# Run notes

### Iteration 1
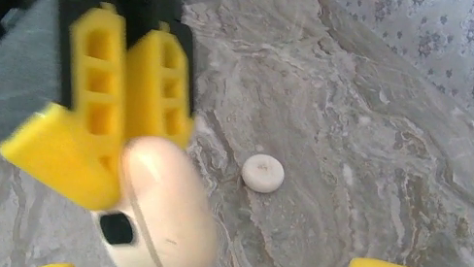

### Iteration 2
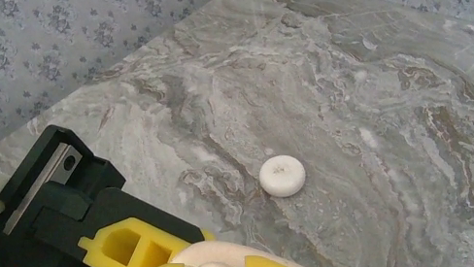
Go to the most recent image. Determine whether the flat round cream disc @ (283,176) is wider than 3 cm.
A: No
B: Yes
B: Yes
